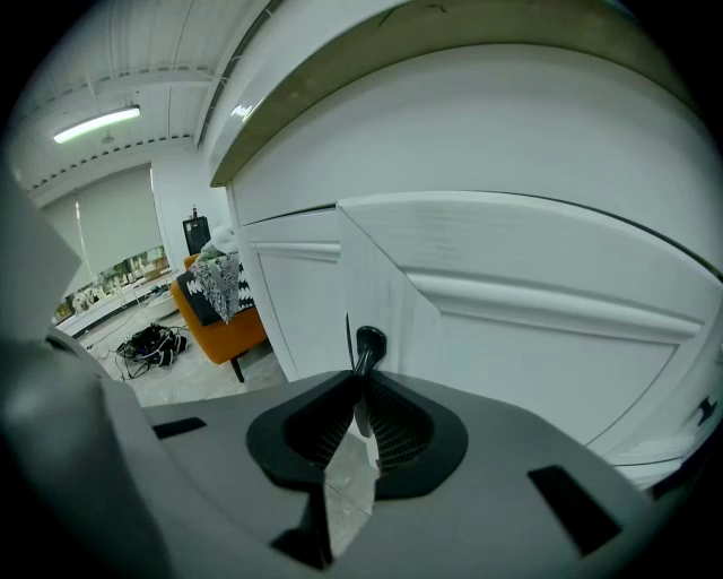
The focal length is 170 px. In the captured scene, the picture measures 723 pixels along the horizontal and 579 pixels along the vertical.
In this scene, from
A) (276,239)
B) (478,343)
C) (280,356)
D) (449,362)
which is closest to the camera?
(478,343)

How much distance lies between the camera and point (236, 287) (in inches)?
22.59

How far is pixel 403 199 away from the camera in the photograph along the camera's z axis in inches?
4.12

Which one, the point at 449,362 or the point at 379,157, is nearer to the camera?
the point at 379,157

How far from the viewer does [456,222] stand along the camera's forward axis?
0.270 ft

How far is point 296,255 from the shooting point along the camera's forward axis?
0.192 metres

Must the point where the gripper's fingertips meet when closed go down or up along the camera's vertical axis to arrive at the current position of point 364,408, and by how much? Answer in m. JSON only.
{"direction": "down", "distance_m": 0.028}

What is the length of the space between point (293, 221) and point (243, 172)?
15.3 centimetres

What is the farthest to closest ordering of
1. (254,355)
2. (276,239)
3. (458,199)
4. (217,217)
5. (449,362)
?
1. (217,217)
2. (254,355)
3. (276,239)
4. (449,362)
5. (458,199)

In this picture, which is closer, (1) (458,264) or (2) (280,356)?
(1) (458,264)

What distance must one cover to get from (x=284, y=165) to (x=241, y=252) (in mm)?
242

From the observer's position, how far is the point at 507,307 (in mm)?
80

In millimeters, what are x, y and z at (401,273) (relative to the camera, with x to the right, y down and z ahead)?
(30, -11, 121)

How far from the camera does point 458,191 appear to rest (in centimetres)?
7.6

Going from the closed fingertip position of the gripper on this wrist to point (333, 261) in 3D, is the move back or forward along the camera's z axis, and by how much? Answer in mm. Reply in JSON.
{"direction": "forward", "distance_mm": 51}

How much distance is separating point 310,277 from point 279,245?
65 millimetres

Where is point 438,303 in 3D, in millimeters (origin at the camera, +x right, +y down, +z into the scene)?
(57, 11, 117)

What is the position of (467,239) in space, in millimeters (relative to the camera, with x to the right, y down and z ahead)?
(59, -27, 83)

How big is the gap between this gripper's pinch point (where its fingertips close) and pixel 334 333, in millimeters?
101

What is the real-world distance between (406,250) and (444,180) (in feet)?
0.168

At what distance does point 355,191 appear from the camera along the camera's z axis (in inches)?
4.47

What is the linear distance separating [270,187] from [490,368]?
0.279 meters

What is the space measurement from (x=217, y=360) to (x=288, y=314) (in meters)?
0.629

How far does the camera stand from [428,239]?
4.24 inches

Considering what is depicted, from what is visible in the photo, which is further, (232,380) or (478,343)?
(232,380)

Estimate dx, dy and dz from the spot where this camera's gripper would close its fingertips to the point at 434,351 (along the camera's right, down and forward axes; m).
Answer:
(0.067, -0.002, 0.020)

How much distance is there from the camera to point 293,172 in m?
0.141
